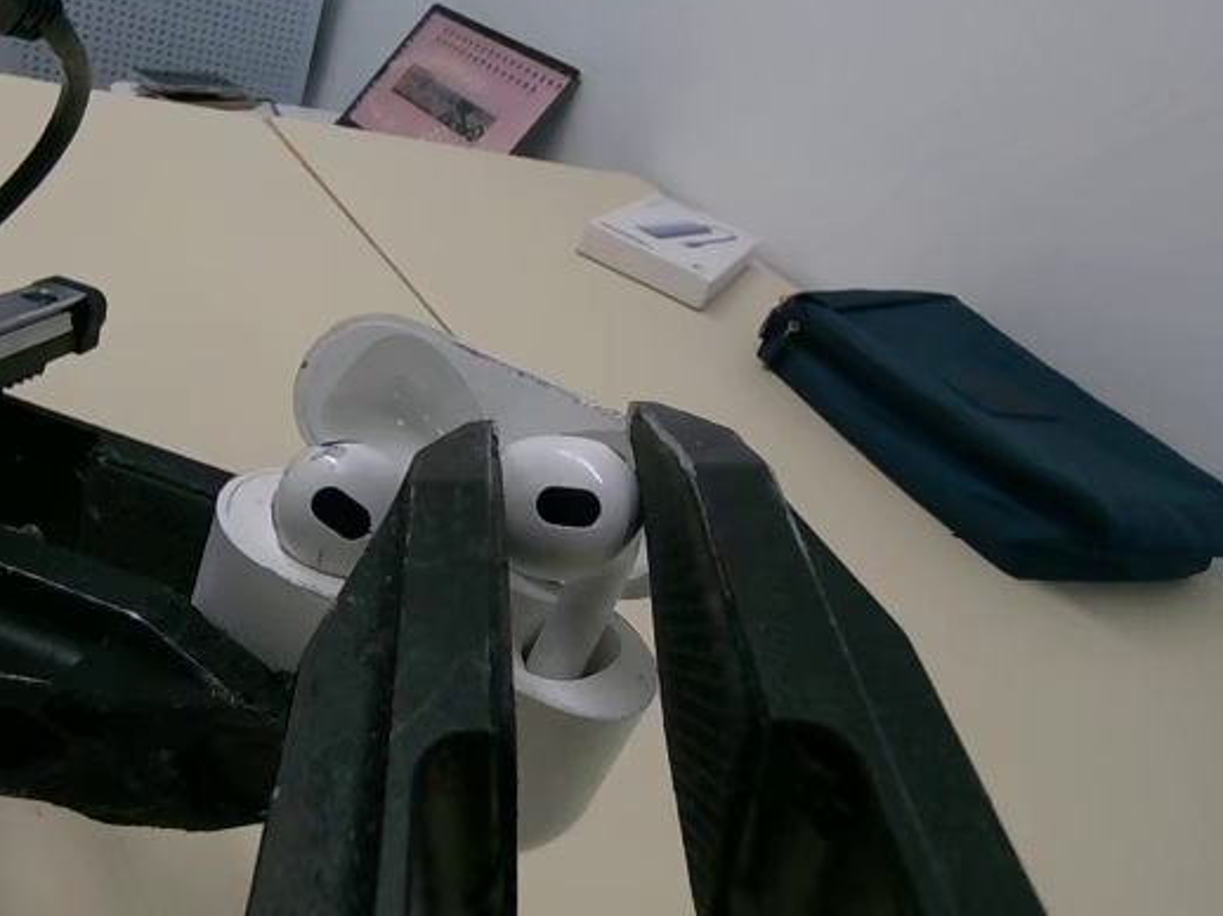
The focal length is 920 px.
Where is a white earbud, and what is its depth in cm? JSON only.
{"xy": [570, 489], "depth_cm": 9.5}
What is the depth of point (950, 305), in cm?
64.1
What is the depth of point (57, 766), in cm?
9.1
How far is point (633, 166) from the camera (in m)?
0.914
